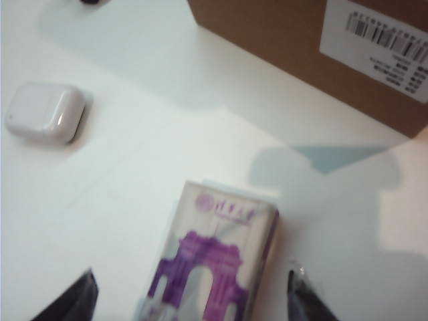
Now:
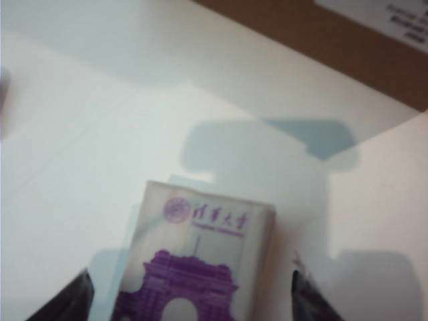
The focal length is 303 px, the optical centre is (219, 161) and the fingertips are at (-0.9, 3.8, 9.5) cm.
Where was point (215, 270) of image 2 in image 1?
[227, 248]
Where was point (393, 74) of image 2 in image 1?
[384, 107]
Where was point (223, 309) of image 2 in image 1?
[231, 277]
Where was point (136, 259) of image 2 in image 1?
[174, 236]
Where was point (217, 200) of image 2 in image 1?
[233, 198]
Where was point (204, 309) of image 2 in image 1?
[217, 276]
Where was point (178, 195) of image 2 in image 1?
[206, 193]
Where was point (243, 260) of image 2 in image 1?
[249, 243]
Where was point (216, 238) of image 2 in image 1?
[230, 225]
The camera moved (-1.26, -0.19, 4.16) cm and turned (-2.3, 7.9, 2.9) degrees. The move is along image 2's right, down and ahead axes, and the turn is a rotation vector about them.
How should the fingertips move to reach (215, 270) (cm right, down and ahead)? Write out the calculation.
Match in image 1: (227, 248)
Lens distortion: small
Corrected for the turn = (227, 248) rotated by (2.3, -7.9, -2.9) degrees = (189, 236)
Parallax in y = 236 - 270 = -34 px
Pixels from centre = 236 - 161 = 75 px
Depth = (focal length · move down - pixels from centre · move ahead) / parallax = (303 · (-0.19) - 75 · 4.16) / (-34) = (-57.57 - 312) / (-34) = -369.57 / (-34) = 10.9 cm
Right of the camera = (x - centre x) · depth / focal length = (215 - 219) · 10.9 / 303 = -0.1 cm
Down from the camera = (y - centre y) · depth / focal length = (270 - 161) · 10.9 / 303 = 3.9 cm
From the fingertips = (right, down, depth) - fingertips = (-0.1, 3.9, 10.9) - (-0.9, 3.8, 9.5) = (0.8, 0.1, 1.4) cm
Would closing now pinch that exact spot? maybe
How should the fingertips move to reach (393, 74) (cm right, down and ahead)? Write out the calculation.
Match in image 1: (384, 107)
Lens distortion: small
Corrected for the turn = (384, 107) rotated by (2.3, -7.9, -2.9) degrees = (331, 91)
Parallax in x = 331 - 393 = -62 px
Pixels from centre = 331 - 219 = 112 px
Depth = (focal length · move right - pixels from centre · move ahead) / parallax = (303 · (-1.26) - 112 · 4.16) / (-62) = (-381.78 - 465.92) / (-62) = -847.7 / (-62) = 13.7 cm
Right of the camera = (x - centre x) · depth / focal length = (393 - 219) · 13.7 / 303 = 7.9 cm
Down from the camera = (y - centre y) · depth / focal length = (74 - 161) · 13.7 / 303 = -3.9 cm
From the fingertips = (right, down, depth) - fingertips = (7.9, -3.9, 13.7) - (-0.9, 3.8, 9.5) = (8.8, -7.7, 4.2) cm
Would closing now pinch that exact spot? no
